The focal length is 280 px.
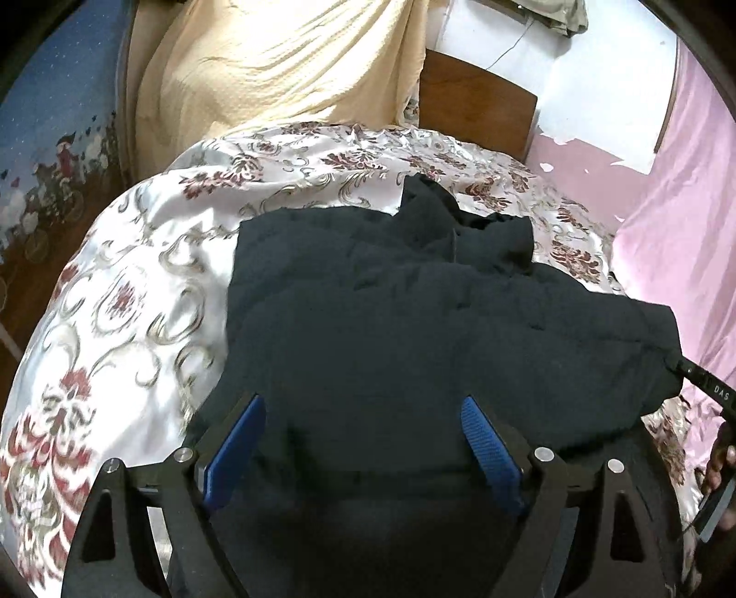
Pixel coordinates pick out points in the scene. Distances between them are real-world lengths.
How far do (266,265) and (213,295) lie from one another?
0.221 feet

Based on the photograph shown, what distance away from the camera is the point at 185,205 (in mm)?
289

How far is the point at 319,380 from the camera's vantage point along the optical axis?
16.3 cm

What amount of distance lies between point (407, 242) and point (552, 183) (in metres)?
1.442

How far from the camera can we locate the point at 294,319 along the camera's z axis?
0.187 metres

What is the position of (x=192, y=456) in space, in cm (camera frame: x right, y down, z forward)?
(-5.1, 4.1, 6.6)

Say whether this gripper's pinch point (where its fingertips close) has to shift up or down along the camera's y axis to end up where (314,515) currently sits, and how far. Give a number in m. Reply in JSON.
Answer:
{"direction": "down", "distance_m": 0.064}

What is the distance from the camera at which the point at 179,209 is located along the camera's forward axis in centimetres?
28.6

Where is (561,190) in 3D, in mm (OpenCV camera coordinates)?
(1020, -674, 1085)

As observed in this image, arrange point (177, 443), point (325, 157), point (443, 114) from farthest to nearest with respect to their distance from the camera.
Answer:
1. point (443, 114)
2. point (325, 157)
3. point (177, 443)

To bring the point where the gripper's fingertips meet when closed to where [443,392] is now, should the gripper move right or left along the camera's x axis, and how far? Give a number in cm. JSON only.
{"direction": "right", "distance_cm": 4.8}

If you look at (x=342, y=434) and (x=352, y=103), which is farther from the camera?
(x=352, y=103)

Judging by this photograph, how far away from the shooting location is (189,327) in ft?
0.668

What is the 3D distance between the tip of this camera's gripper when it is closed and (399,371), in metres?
0.044

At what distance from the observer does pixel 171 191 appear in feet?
0.905

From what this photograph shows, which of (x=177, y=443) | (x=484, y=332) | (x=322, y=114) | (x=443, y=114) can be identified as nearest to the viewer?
(x=177, y=443)

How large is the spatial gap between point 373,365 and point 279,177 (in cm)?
37.1

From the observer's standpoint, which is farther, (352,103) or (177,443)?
(352,103)

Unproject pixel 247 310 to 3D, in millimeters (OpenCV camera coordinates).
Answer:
(-84, -8, 193)

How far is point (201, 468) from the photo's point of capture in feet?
0.204

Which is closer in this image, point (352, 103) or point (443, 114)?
point (352, 103)

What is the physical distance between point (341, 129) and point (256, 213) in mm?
698

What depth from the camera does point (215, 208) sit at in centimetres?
31.6

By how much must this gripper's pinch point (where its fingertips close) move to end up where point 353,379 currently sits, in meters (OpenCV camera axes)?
(-0.006, 0.000, 0.034)

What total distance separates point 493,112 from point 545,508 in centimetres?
175.5

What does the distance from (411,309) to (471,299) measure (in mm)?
56

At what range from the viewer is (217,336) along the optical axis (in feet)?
0.700
